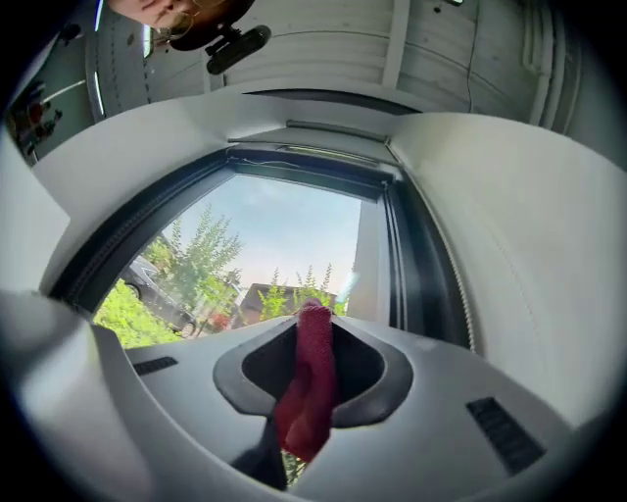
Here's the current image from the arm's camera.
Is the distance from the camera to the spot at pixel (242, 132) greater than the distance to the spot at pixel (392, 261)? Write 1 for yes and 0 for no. 1
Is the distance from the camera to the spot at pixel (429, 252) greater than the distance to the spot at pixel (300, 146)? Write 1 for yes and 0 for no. 0
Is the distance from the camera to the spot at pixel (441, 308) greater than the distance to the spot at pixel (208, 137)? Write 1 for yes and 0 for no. 0
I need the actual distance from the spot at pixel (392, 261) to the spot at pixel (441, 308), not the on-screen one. Straight line: 12.6 cm.
